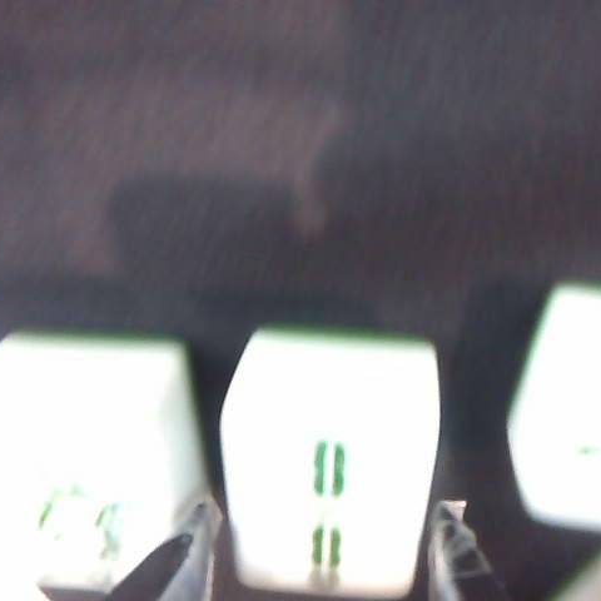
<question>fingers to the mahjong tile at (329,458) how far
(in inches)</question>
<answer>About 0.6 in straight-line.</answer>
